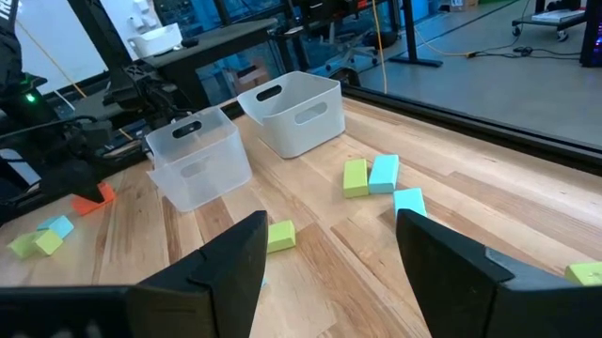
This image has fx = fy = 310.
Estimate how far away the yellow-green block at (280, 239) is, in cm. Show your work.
Physical span: about 3.0 cm
Edges: (277, 223), (283, 249)
Span in pixels = sqrt((283 - 277)^2 + (249 - 223)^2) = 27 px
Distance from the camera = focal length * physical span / span in pixels = 310 * 3.0 / 27 = 34.4 cm
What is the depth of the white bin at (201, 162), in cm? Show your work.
Physical span: about 12.9 cm
Edges: (152, 179), (240, 140)
Span in pixels = sqrt((240 - 152)^2 + (179 - 140)^2) = 96 px
Distance from the camera = focal length * physical span / span in pixels = 310 * 12.9 / 96 = 41.7 cm
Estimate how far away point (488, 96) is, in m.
2.258
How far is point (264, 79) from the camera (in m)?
3.395
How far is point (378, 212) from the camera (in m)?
0.339
